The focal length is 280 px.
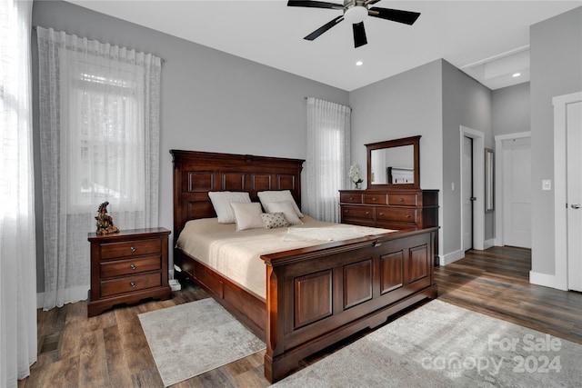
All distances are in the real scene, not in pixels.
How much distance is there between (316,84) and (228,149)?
220cm

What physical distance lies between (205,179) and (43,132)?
1680mm

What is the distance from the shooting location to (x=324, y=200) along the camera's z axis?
5.13 metres

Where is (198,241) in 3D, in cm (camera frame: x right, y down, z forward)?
(-96, 49, 295)

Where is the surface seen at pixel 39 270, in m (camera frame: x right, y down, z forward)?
(-2.49, 0.76, 2.79)

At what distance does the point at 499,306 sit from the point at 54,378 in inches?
142

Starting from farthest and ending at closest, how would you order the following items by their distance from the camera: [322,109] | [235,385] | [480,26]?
[322,109]
[480,26]
[235,385]

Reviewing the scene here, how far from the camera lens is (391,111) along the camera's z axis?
496 centimetres

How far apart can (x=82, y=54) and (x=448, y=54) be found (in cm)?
466

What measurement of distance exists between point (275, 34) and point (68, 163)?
109 inches

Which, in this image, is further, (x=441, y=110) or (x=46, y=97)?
(x=441, y=110)

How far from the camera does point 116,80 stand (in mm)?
3137

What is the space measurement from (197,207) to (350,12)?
276cm

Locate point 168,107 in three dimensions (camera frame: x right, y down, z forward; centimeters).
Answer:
(-153, -108, 353)

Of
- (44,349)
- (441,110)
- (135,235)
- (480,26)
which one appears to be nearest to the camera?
(44,349)

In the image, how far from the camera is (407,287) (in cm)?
264

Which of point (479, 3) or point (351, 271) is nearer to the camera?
point (351, 271)

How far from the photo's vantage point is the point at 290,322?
177 cm

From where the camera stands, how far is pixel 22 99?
187cm

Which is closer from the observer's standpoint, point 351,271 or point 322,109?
point 351,271

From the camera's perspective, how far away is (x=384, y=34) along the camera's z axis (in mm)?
3557

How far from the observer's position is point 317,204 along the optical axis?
5.02 m

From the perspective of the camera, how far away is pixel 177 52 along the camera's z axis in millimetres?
3609
